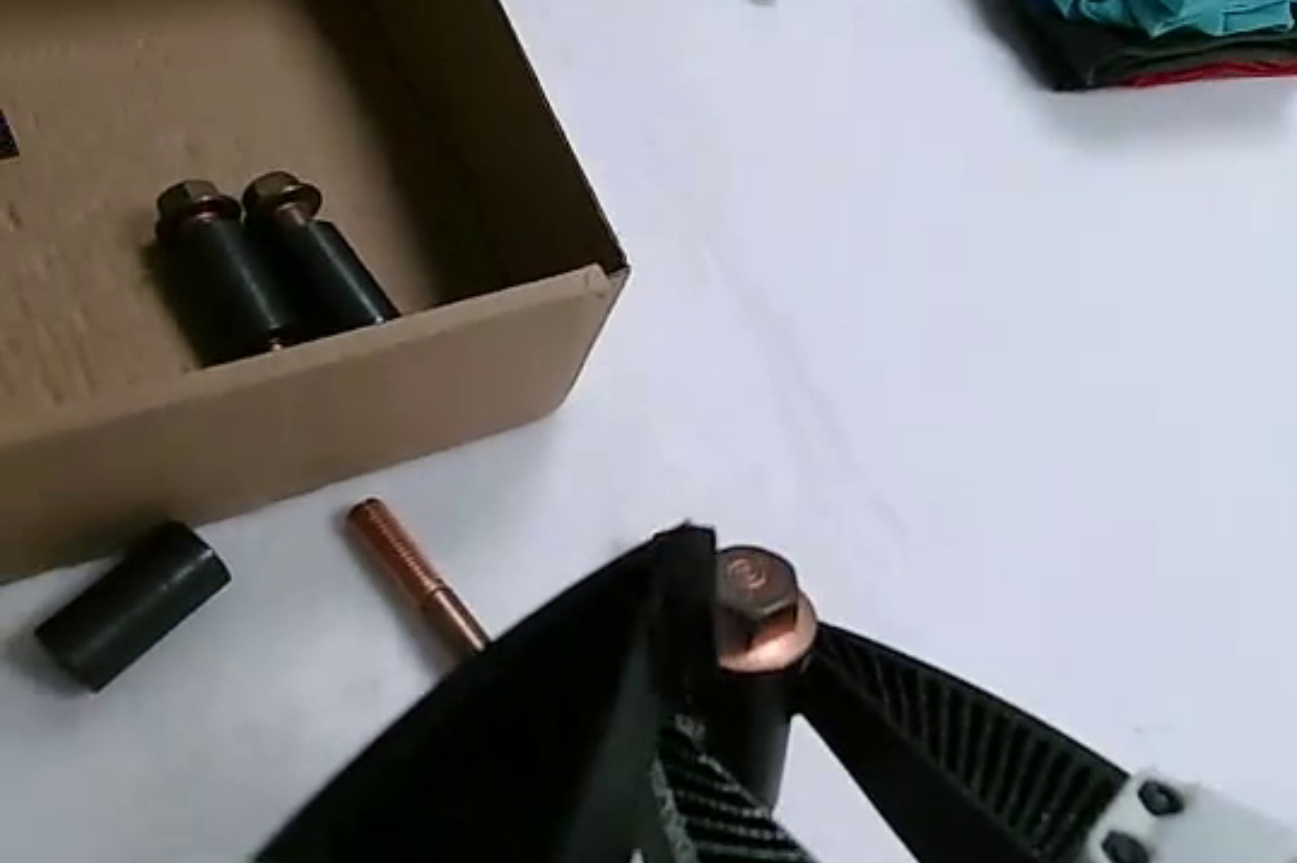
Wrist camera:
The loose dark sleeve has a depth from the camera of 226 mm.
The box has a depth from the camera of 236 mm.
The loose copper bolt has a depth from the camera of 255 mm.
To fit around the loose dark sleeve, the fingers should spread 17 mm.
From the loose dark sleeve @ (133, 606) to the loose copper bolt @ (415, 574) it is 57 mm.
